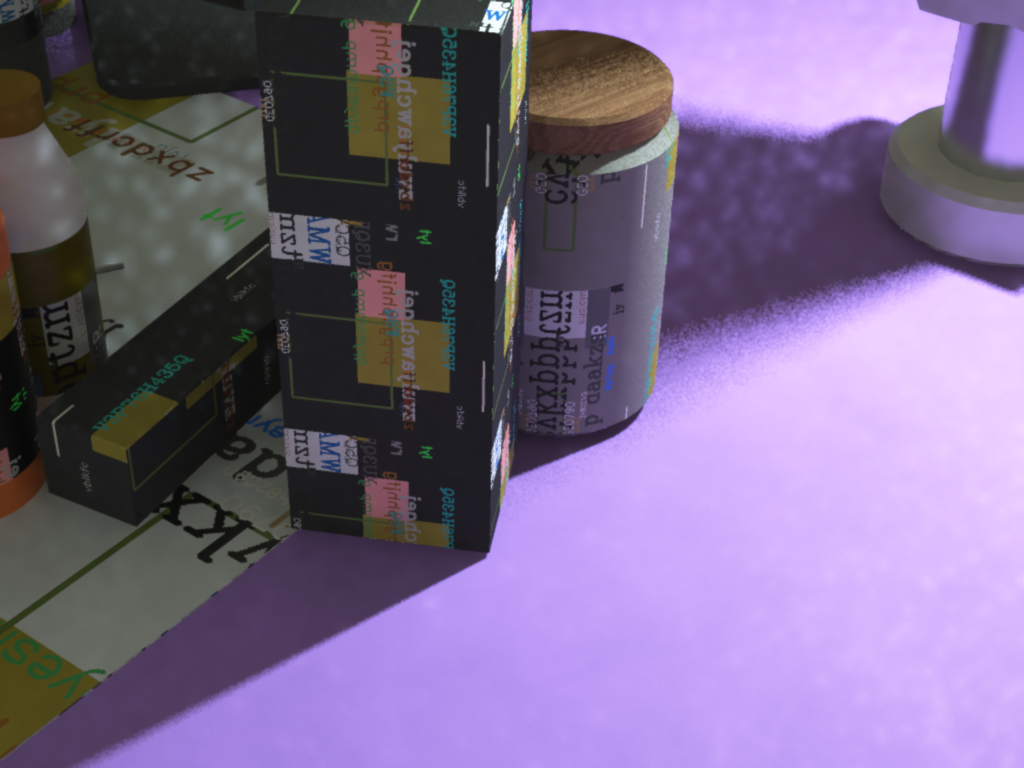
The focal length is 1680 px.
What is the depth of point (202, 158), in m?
0.861
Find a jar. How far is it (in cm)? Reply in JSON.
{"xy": [594, 230], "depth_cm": 62.0}
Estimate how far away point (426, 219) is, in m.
0.543
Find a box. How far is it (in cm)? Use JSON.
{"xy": [397, 258], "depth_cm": 55.4}
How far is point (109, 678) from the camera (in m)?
0.572
